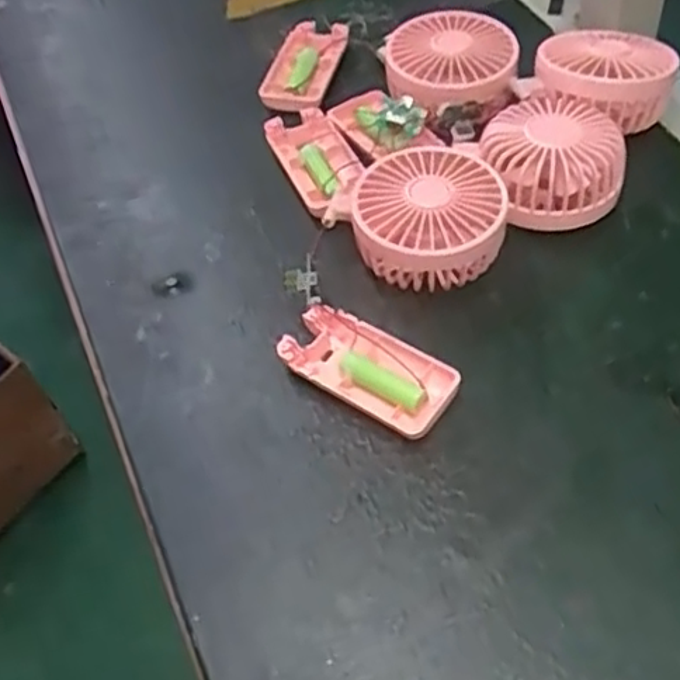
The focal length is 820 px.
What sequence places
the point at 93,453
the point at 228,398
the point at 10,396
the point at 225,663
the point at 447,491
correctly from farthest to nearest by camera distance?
the point at 93,453 → the point at 10,396 → the point at 228,398 → the point at 447,491 → the point at 225,663

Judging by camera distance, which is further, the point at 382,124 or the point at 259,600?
the point at 382,124

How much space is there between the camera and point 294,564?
38.4 cm

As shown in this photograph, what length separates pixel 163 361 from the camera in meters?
0.464

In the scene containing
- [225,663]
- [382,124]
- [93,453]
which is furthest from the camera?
[93,453]

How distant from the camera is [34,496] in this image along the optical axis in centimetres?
124.0

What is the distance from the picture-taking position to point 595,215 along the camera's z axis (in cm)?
49.4

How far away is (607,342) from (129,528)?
92.1 centimetres

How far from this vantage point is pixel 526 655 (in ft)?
1.146

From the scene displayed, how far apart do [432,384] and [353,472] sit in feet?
0.204

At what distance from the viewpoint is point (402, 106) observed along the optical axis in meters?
0.542

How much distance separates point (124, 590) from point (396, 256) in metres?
0.868

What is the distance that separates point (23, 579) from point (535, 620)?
1.003m

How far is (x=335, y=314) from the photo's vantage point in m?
0.453

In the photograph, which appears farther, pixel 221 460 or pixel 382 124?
pixel 382 124

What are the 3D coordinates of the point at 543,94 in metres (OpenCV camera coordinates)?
(0.129, -0.156, 0.524)

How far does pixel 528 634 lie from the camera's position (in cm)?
35.4

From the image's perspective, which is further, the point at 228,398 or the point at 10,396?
the point at 10,396

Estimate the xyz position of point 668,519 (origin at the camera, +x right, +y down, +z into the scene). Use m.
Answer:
(0.154, 0.084, 0.380)

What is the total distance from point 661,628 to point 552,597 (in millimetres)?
47

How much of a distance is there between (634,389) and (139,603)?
907 millimetres

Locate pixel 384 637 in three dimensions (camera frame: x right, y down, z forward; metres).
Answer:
(0.020, 0.133, 0.363)

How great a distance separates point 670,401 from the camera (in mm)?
421
